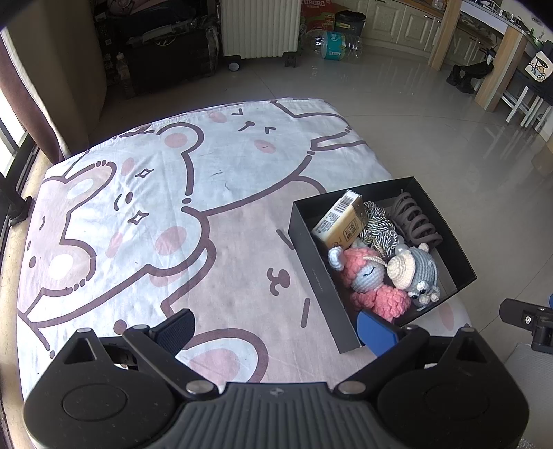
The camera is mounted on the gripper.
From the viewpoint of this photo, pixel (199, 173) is 0.40 metres away.
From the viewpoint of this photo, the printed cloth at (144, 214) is 0.36 metres away.
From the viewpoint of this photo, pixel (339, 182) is 0.41 metres away.
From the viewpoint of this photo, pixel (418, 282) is 0.25 metres away.
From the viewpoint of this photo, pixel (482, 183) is 0.71 metres away.
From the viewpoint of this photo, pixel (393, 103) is 0.91 metres away.
